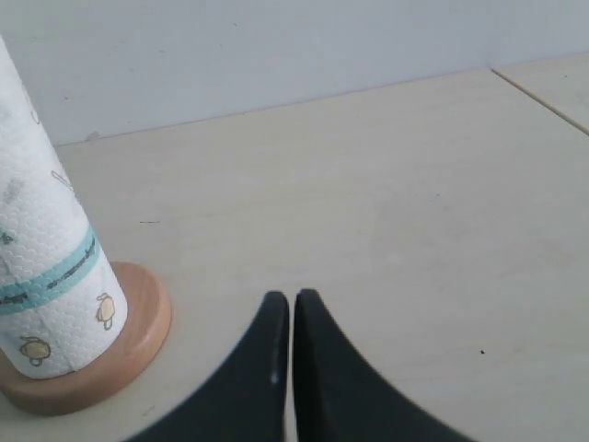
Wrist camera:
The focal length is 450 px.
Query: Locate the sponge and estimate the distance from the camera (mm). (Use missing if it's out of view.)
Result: missing
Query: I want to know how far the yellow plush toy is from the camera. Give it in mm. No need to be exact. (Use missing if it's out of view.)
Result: missing
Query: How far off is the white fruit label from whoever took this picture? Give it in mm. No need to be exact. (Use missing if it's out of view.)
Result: missing
Query: Point to the roll, then give the depth in mm. (Use missing if it's out of view.)
Result: (41, 266), 254 mm
